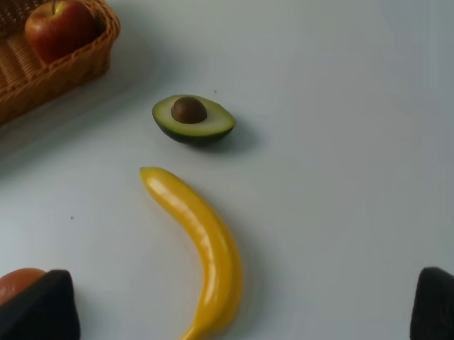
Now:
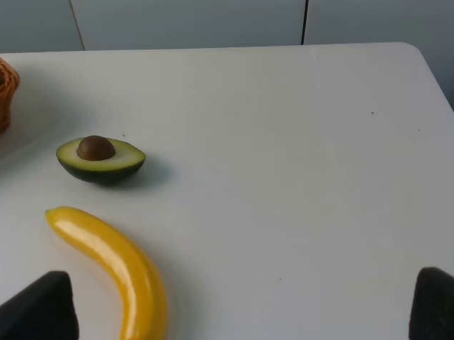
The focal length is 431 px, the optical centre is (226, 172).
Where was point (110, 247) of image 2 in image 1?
[197, 217]
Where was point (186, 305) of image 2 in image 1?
[261, 280]
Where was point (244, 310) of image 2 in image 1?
[316, 295]
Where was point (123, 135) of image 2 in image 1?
[215, 91]
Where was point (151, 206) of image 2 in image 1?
[236, 174]
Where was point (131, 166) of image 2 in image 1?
[220, 133]
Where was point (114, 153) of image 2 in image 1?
[206, 117]
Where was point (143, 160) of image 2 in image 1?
[232, 126]
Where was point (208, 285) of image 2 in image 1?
[284, 264]
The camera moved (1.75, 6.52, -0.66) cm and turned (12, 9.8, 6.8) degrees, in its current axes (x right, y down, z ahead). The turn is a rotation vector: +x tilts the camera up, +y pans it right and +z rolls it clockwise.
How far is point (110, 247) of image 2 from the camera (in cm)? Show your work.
In image 1: (197, 217)
Lens distortion: small
Corrected for the turn = (197, 217) rotated by (-12, -9.8, -6.8) degrees = (130, 322)
Parallax in y = 322 - 247 = 75 px
Pixels from centre = 322 - 172 = 150 px
Depth = (focal length * move down - pixels from centre * move ahead) / parallax = (431 * 6.52 - 150 * (-0.66)) / 75 = (2810.12 - (-99)) / 75 = 2909.12 / 75 = 38.8 cm
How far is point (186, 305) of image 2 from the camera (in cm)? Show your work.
In image 1: (261, 280)
Lens distortion: small
Corrected for the turn = (261, 280) rotated by (-12, -9.8, -6.8) degrees = (206, 382)
Parallax in y = 382 - 305 = 77 px
Pixels from centre = 382 - 172 = 210 px
Depth = (focal length * move down - pixels from centre * move ahead) / parallax = (431 * 6.52 - 210 * (-0.66)) / 77 = (2810.12 - (-138.6)) / 77 = 2948.72 / 77 = 38.3 cm
